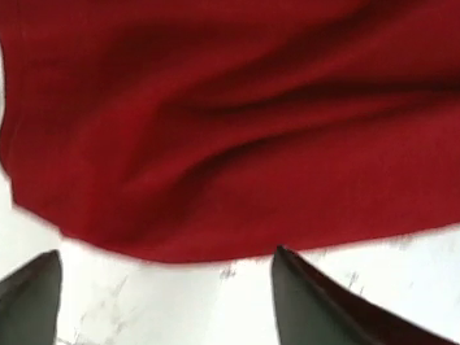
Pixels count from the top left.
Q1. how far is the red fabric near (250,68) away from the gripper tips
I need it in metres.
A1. About 0.100 m.

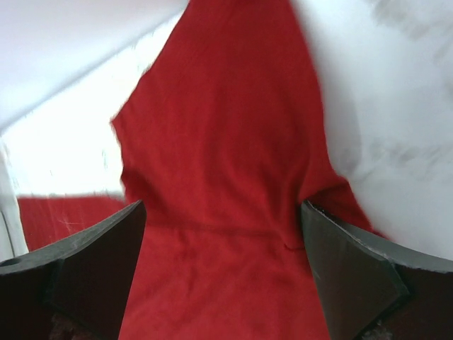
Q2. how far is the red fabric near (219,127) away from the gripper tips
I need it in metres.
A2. About 0.056 m.

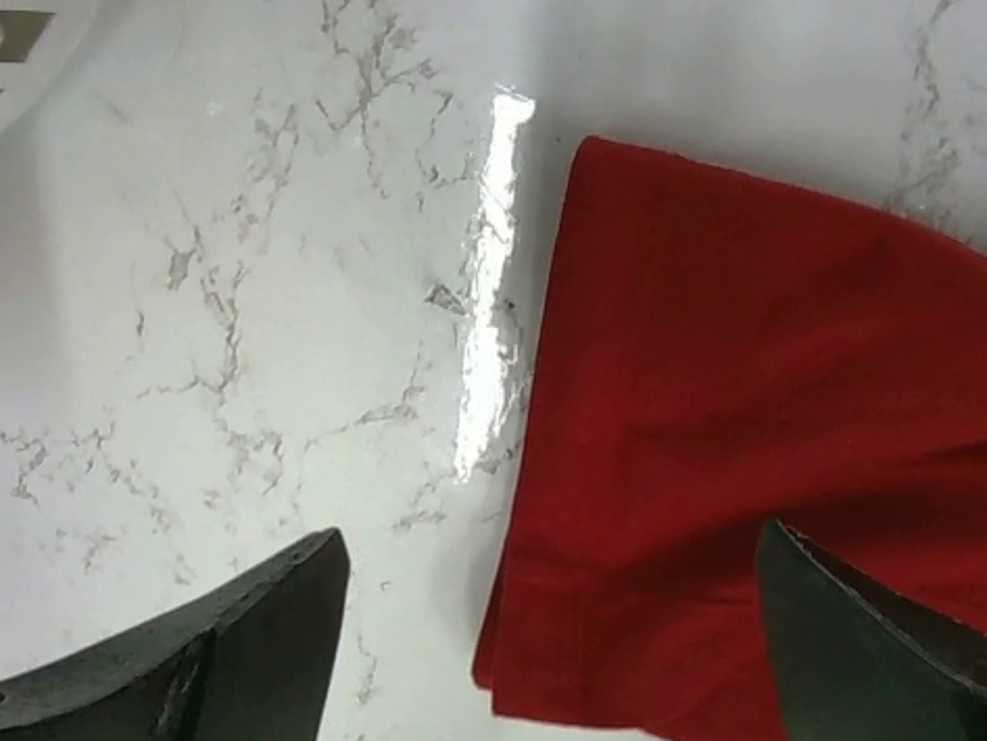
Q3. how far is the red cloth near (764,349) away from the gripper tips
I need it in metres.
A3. About 0.075 m.

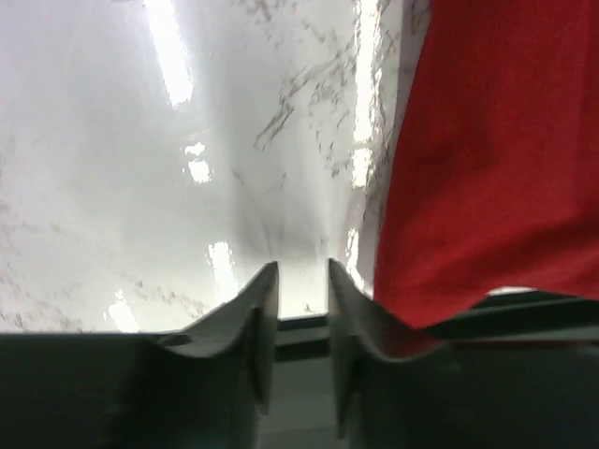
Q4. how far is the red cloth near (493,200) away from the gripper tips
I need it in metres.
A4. About 0.076 m.

